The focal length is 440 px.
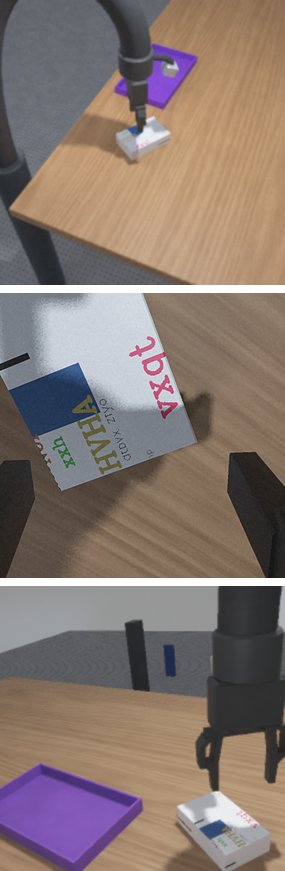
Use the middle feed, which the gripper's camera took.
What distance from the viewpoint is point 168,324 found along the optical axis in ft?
0.724

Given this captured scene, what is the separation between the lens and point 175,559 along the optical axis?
0.275 metres

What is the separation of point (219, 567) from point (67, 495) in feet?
0.353

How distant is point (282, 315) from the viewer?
0.725ft

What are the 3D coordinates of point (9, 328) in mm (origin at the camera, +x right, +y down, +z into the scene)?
(-58, -46, 188)

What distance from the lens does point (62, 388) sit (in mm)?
199

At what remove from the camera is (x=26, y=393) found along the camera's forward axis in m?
0.199

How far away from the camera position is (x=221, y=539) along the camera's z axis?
270mm

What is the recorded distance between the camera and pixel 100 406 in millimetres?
202

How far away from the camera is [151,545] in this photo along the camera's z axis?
271 mm

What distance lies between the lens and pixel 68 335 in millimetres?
190

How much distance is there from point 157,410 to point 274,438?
0.080m

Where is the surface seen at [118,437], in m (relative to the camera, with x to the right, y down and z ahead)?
(-0.012, 0.001, 0.209)

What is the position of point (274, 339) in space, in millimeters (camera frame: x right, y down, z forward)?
(67, -49, 225)
